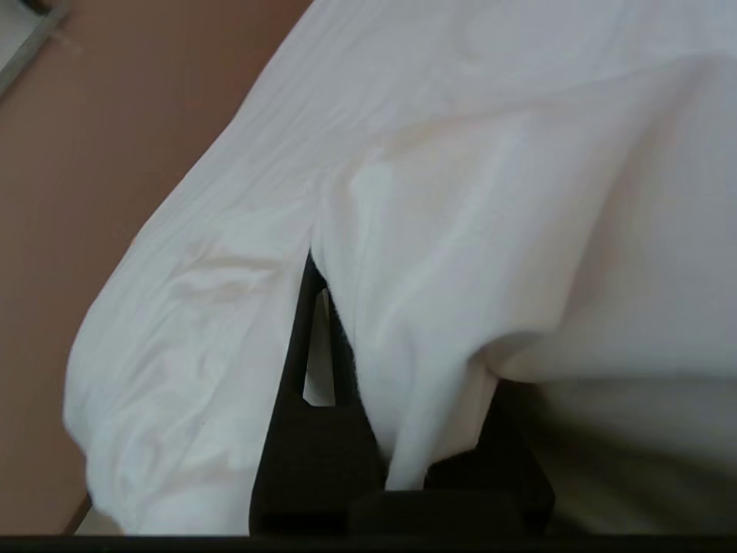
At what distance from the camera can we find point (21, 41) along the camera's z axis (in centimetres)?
122.1

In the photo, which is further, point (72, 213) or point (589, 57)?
point (72, 213)

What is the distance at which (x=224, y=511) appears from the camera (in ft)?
1.46

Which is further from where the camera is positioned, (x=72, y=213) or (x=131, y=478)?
(x=72, y=213)

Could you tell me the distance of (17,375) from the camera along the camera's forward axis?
136.9 cm

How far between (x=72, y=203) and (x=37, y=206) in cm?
9.1

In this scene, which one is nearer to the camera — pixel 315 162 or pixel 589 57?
pixel 589 57

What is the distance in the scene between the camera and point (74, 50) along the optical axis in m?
1.30

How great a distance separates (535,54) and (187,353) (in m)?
0.57

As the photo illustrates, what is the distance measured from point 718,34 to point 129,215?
1.48 meters

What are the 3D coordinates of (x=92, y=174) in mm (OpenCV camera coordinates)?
(-815, -300, 1392)

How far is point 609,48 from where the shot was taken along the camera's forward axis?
0.47 metres

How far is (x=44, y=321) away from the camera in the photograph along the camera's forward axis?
4.538 ft

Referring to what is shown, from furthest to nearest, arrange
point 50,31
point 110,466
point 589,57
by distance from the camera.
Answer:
1. point 50,31
2. point 110,466
3. point 589,57

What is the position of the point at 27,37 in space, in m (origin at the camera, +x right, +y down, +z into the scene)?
(-0.898, -0.630, 1.225)

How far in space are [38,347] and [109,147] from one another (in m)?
0.63

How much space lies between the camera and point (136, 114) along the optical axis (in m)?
1.44

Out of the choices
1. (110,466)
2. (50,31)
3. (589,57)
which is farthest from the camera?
(50,31)

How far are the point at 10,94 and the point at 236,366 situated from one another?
121.4 cm

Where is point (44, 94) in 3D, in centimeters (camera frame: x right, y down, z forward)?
(-88.6, -49.7, 127.9)

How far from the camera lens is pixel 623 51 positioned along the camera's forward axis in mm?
453

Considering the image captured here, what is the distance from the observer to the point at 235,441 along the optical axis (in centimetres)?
48.1

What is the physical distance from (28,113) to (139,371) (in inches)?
38.73
